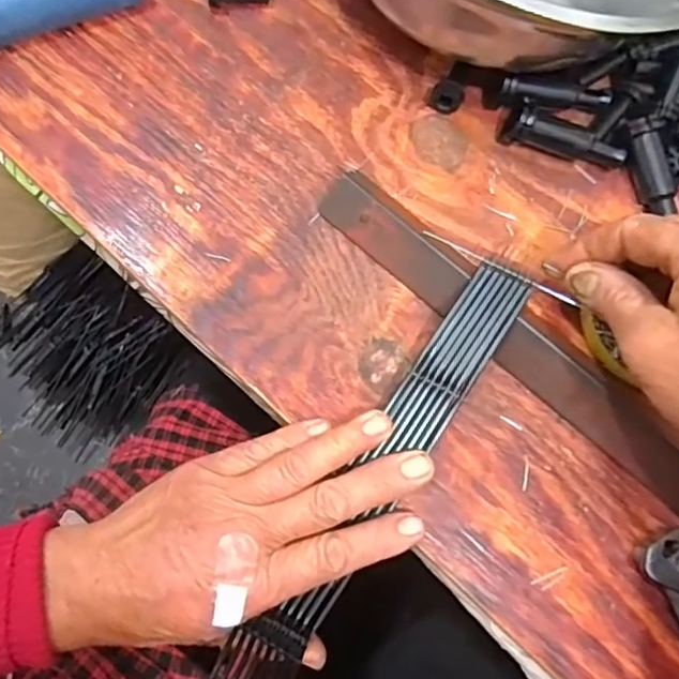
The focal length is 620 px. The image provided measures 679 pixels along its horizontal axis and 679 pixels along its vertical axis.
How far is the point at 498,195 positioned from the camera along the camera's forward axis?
0.37 meters

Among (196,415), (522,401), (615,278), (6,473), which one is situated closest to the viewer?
(615,278)

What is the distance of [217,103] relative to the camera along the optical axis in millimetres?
357

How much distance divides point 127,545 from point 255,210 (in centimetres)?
19.0

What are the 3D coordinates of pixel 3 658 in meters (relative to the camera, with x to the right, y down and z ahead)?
(-0.149, 0.142, 0.260)

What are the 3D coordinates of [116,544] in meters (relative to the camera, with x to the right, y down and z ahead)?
(-0.107, 0.098, 0.286)

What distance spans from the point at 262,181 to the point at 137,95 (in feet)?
0.30

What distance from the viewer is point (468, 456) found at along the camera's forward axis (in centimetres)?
33.4

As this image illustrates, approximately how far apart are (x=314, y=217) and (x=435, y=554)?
7.45 inches

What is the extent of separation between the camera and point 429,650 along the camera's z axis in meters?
0.49

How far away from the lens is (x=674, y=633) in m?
0.33

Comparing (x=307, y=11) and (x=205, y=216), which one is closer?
(x=205, y=216)

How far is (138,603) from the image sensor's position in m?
0.28

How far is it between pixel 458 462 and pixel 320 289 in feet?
0.38

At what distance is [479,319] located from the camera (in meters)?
0.33

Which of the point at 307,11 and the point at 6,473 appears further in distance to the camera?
the point at 6,473

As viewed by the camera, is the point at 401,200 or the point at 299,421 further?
the point at 401,200

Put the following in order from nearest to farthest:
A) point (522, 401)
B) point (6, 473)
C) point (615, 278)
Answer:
1. point (615, 278)
2. point (522, 401)
3. point (6, 473)

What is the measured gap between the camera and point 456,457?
13.09 inches

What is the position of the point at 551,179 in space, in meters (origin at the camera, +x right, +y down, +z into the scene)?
(0.120, -0.093, 0.376)

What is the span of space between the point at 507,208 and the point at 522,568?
0.19 meters

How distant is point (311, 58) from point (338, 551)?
0.28m

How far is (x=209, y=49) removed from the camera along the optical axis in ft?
1.19
